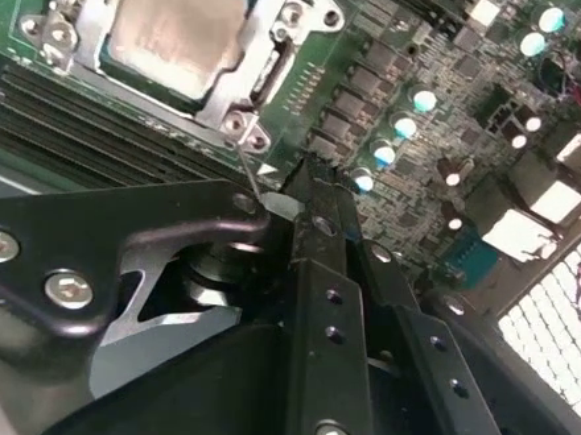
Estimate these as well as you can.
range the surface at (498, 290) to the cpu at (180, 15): 0.17 m.
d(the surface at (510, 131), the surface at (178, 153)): 0.13 m.
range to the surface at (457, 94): 0.20 m.
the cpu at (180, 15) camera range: 0.18 m.
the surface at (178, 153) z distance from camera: 0.22 m.
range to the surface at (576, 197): 0.19 m.
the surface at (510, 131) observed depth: 0.20 m.
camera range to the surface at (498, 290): 0.22 m.
